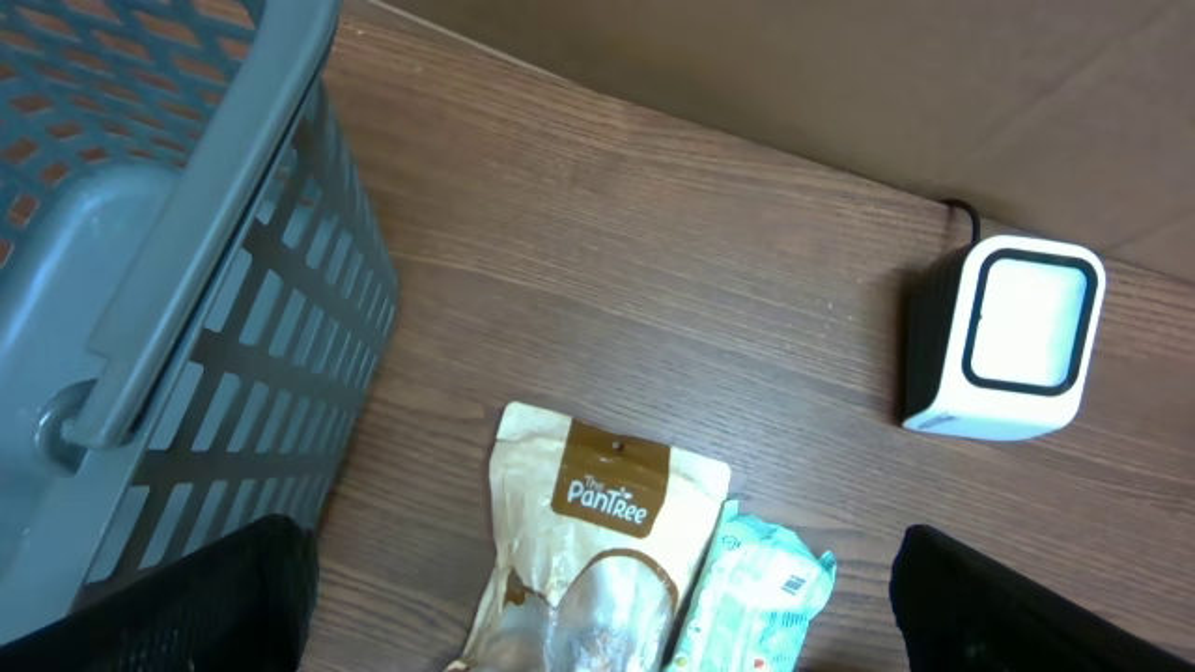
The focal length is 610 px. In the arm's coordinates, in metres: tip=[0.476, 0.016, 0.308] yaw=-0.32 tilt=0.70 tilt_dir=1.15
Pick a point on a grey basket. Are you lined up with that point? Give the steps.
Grey basket: pixel (200, 286)
Where the gripper would land if lowered vertically: (556, 504)
Error right in the picture: about -0.094 m
Error up in the picture: about 0.056 m
Picture right, in the arm's axes = (cos(yaw), sin(yaw)) = (cos(-0.32), sin(-0.32)) = (0.949, -0.315)
Picture up, in the arm's axes = (-sin(yaw), cos(yaw)) = (0.315, 0.949)
Move = error right * picture right + error up * picture up = -0.094 * (0.949, -0.315) + 0.056 * (0.315, 0.949) = (-0.072, 0.083) m
New position = tip + move = (0.476, 0.016) + (-0.072, 0.083) = (0.404, 0.099) m
Distance to move = sqrt((-0.072)^2 + 0.083^2) = 0.110 m
Lined up (within 0.02 m)? 0.110 >= 0.02, so no
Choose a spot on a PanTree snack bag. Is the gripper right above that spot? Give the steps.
PanTree snack bag: pixel (607, 497)
Where the gripper would land if lowered vertically: (556, 504)
Error right in the picture: about 0.031 m
Error up in the picture: about 0.004 m
Picture right, in the arm's axes = (cos(yaw), sin(yaw)) = (cos(-0.32), sin(-0.32)) = (0.949, -0.315)
Picture up, in the arm's axes = (-sin(yaw), cos(yaw)) = (0.315, 0.949)
Move = error right * picture right + error up * picture up = 0.031 * (0.949, -0.315) + 0.004 * (0.315, 0.949) = (0.031, -0.006) m
New position = tip + move = (0.476, 0.016) + (0.031, -0.006) = (0.507, 0.010) m
Distance to move = sqrt(0.031^2 + (-0.006)^2) = 0.032 m
Lined up (within 0.02 m)? 0.032 >= 0.02, so no
